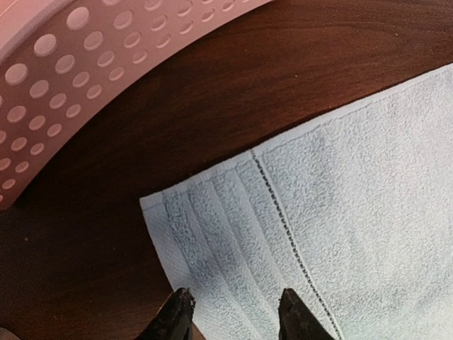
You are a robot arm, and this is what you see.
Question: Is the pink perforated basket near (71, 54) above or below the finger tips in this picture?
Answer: Above.

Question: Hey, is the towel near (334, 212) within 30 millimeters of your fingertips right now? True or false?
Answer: False.

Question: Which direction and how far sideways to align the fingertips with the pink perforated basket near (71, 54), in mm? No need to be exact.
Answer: 65 left

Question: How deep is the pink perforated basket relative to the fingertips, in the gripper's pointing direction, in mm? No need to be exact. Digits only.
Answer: 20

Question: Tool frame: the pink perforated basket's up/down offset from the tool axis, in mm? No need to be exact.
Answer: 101 up

